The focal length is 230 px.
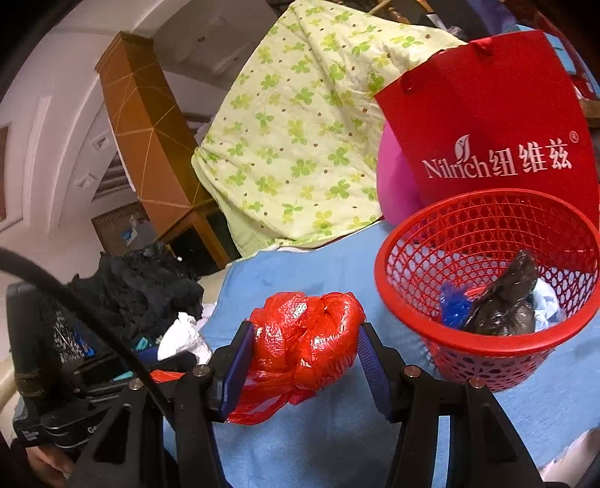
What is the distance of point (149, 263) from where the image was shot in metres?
1.011

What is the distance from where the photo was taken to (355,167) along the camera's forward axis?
39.14 inches

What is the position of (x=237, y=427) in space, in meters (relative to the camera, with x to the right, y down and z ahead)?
(-0.096, 0.239, 0.263)

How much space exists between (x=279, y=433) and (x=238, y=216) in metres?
1.196

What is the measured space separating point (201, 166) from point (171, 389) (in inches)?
55.27

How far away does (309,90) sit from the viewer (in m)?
0.925

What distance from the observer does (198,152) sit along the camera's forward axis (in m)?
1.210

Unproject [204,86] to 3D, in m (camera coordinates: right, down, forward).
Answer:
(-1.486, -2.655, 2.466)

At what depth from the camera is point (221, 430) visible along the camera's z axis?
0.265 meters

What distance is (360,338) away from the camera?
112mm

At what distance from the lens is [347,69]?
0.637m

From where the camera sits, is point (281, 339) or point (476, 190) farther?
point (476, 190)

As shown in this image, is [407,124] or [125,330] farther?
[125,330]

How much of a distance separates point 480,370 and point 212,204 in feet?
4.568

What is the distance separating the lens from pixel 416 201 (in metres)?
0.446

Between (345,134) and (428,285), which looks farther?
(345,134)

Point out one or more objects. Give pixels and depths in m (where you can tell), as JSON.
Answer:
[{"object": "knotted red plastic bag", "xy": [304, 338], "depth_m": 0.118}, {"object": "red mesh basket", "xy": [484, 338]}, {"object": "dark bag", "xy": [504, 300]}]

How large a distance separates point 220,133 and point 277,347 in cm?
139.5
